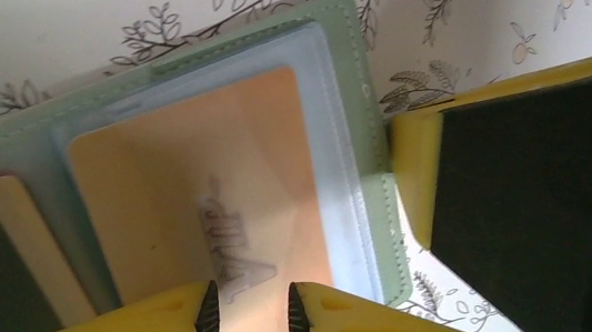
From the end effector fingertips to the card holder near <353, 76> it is 6.9 centimetres.
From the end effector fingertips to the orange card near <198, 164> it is 3.3 centimetres.
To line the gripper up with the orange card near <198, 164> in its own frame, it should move 1.3 centimetres to the left and 2.3 centimetres up.
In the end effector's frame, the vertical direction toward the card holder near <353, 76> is up.
